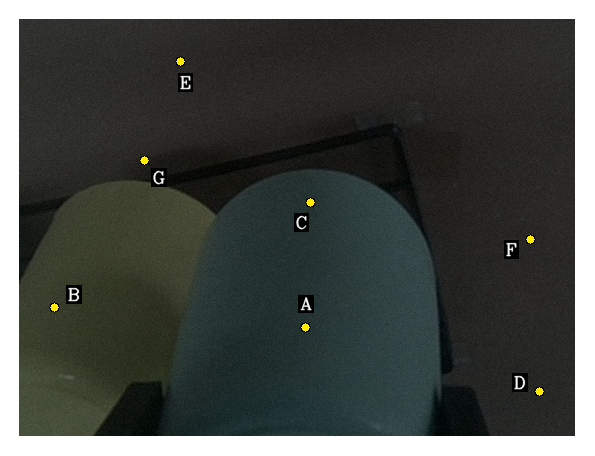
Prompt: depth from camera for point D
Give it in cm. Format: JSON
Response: {"estimate_cm": 37.4}

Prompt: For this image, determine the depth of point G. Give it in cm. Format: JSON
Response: {"estimate_cm": 34.8}

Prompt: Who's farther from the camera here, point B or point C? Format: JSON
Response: {"estimate": "point B"}

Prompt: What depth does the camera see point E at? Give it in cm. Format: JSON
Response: {"estimate_cm": 32.5}

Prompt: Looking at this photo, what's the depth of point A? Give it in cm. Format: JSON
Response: {"estimate_cm": 14.4}

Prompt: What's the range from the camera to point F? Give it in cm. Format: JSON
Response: {"estimate_cm": 34.0}

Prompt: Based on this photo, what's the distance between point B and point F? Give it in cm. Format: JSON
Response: {"estimate_cm": 22.3}

